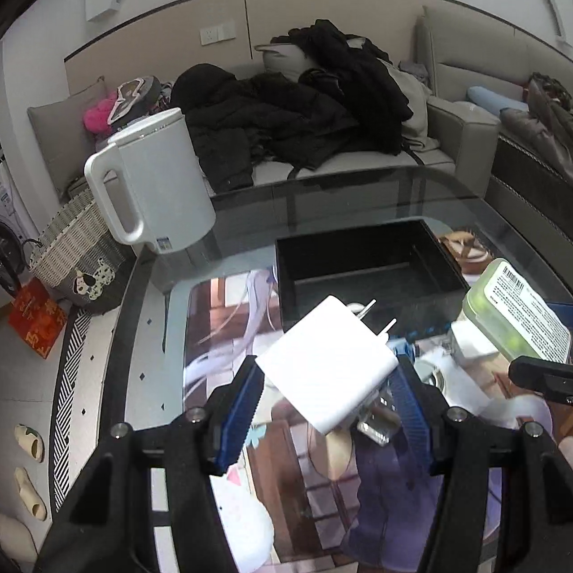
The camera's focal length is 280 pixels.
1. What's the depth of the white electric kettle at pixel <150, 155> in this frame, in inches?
11.8 in.
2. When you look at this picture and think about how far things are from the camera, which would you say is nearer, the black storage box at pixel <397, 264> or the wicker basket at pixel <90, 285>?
The black storage box.
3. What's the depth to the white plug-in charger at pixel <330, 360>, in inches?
3.8 in.
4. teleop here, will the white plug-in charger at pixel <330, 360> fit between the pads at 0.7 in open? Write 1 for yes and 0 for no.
0
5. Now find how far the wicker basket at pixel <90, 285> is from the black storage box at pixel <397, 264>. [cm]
106.4 cm.
